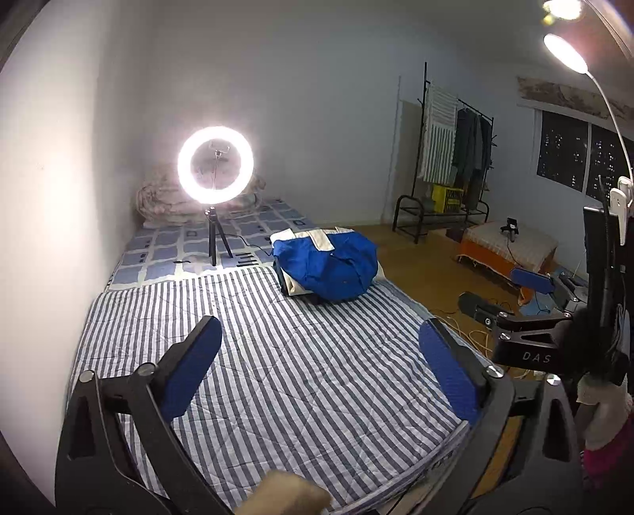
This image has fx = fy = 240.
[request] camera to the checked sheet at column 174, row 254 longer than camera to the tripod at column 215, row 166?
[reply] yes
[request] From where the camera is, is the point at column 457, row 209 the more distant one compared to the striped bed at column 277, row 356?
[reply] yes
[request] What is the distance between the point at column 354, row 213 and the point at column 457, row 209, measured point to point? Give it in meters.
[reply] approximately 1.24 m
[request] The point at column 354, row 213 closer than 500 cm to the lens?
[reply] yes
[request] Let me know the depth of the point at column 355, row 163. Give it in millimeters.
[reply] approximately 2171 mm
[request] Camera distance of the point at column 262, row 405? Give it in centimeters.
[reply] approximately 37 cm
